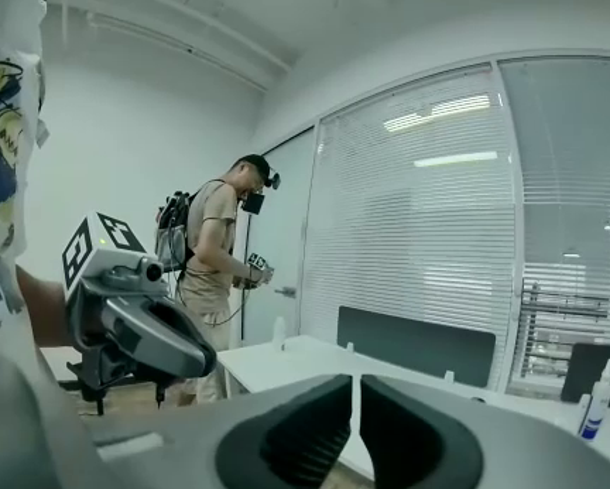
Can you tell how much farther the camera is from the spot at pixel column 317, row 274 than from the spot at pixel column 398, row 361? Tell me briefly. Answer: That's about 50.7cm.
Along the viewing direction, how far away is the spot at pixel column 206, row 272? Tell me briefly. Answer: The depth is 122.6cm.
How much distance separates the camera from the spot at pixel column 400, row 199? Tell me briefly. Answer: 99.7cm from the camera.
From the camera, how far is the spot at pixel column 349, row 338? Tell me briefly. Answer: Around 108.9cm.
